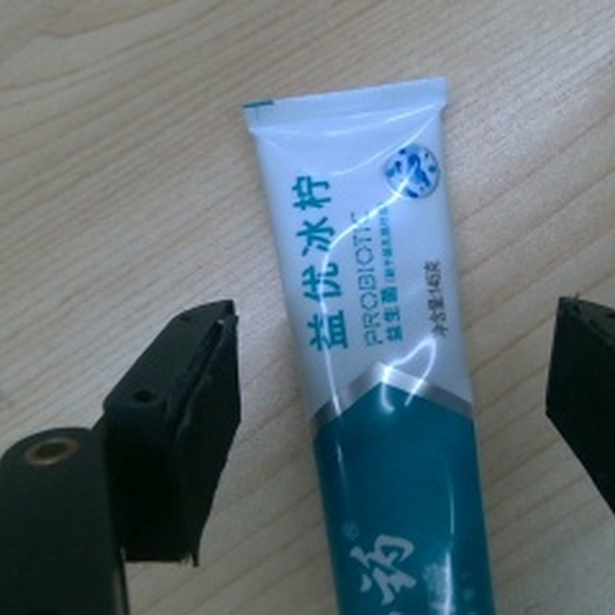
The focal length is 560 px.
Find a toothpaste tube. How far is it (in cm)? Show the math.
Pixel: (347, 144)
Edges: (300, 361), (461, 346)
Size in pixels = sqrt((461 - 300)^2 + (361 - 346)^2) = 162 px
Real size ≈ 3.5 cm
Distance = focal length * real size / size in pixels = 560 * 3.5 / 162 = 12.1 cm
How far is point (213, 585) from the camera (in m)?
0.138
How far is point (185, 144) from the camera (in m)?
0.140
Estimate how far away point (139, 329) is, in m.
0.140
